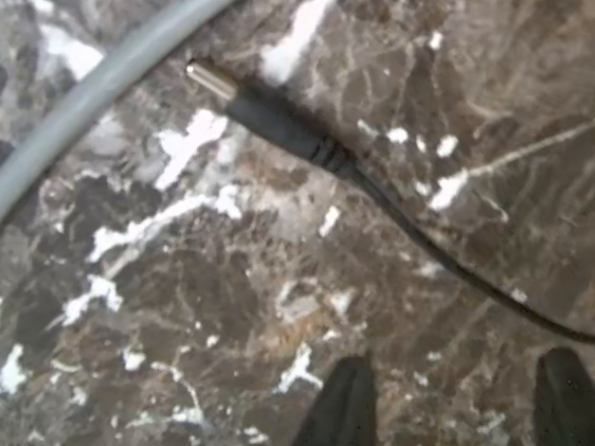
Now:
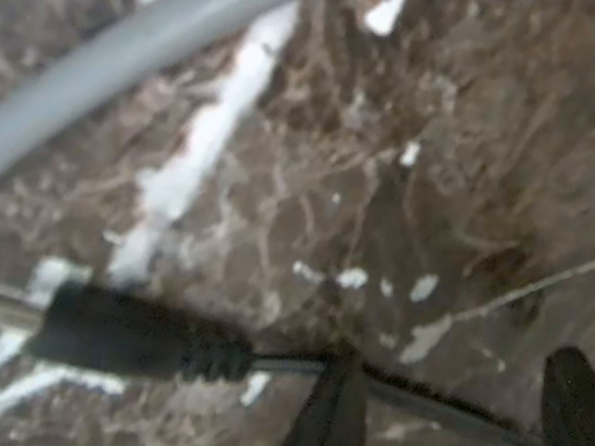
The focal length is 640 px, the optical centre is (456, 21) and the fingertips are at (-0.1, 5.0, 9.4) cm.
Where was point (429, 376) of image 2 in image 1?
[452, 222]
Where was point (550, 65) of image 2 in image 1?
out of view
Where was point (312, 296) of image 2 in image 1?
[370, 148]
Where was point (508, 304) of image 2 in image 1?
[507, 163]
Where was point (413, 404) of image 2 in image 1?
[441, 246]
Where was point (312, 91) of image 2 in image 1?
out of view
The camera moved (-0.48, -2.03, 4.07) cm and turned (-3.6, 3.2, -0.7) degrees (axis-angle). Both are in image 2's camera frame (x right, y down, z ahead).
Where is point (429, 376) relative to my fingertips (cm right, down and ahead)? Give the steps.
Same point in image 1: (452, 222)
Lens distortion: small
Corrected for the turn = (452, 222) rotated by (3.6, -3.2, 0.7) degrees = (414, 179)
Disparity in y = 179 - 376 = -197 px
Pixels from centre = 179 - 21 = 158 px
Depth = (focal length · move down - pixels from centre · move ahead) / disparity = (640 · (-2.03) - 158 · 4.07) / (-197) = (-1299.2 - 643.06) / (-197) = -1942.26 / (-197) = 9.9 cm
Right of the camera ≈ -0.4 cm
Down from the camera ≈ 5.1 cm
From the fingertips = (right, down, depth) - fingertips = (-0.4, 5.1, 9.9) - (-0.1, 5.0, 9.4) = (-0.3, 0.1, 0.5) cm
Is that point where the fingertips would close? yes
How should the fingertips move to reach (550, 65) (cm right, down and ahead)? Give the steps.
Same point in image 1: out of view, so can't triangulate
Estimated depth ≈ 8.0 cm
Right of the camera = (x - centre x) · depth / focal length = (550 - 456) · 8.0 / 640 = 1.2 cm
Down from the camera = (y - centre y) · depth / focal length = (65 - 21) · 8.0 / 640 = 0.6 cm
From the fingertips = (right, down, depth) - fingertips = (1.2, 0.6, 8.0) - (-0.1, 5.0, 9.4) = (1.3, -4.4, -1.4) cm
Is that point where the fingertips would close? no
